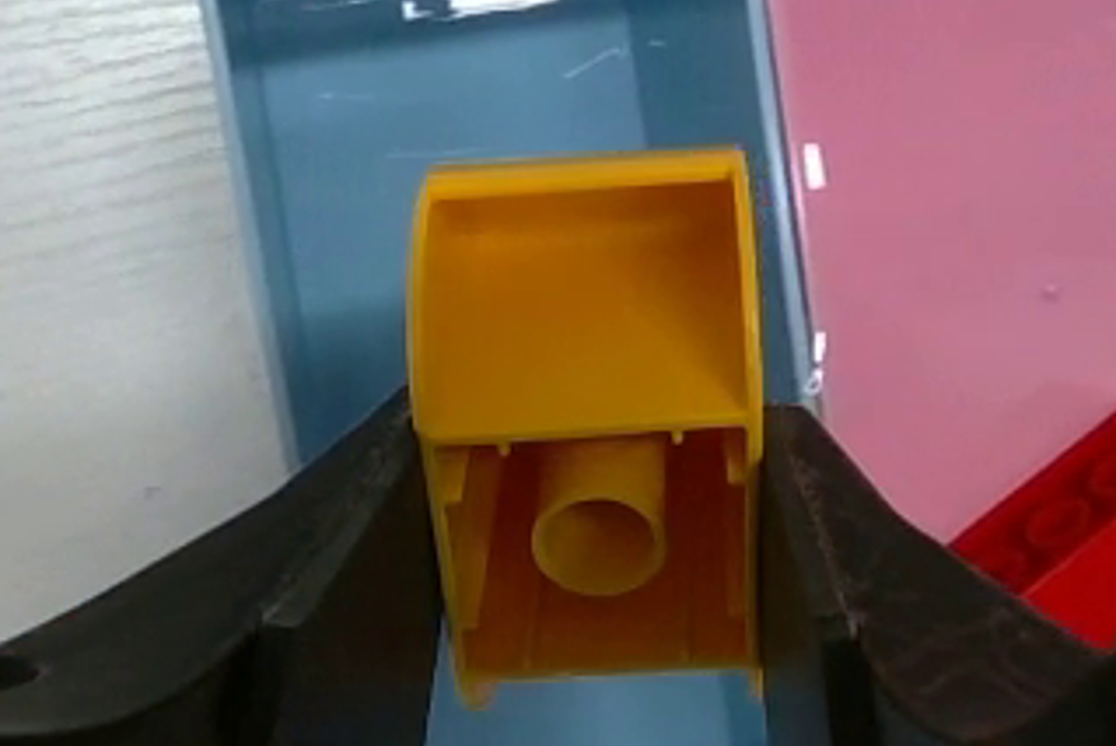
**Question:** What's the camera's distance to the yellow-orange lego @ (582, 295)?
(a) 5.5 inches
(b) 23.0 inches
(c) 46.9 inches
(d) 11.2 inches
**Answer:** (a)

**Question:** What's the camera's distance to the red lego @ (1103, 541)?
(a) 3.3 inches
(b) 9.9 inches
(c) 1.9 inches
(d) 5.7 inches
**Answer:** (b)

